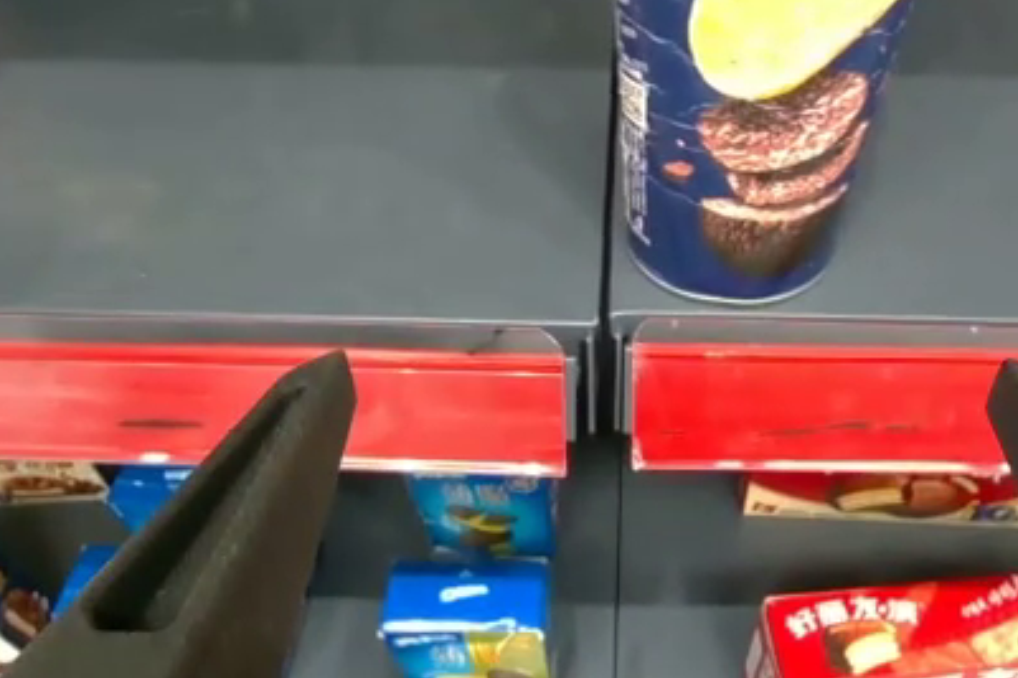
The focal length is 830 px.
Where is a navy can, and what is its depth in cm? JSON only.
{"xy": [760, 31], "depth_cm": 19.8}
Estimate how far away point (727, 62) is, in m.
0.206
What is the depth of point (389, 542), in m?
0.779
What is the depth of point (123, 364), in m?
0.268
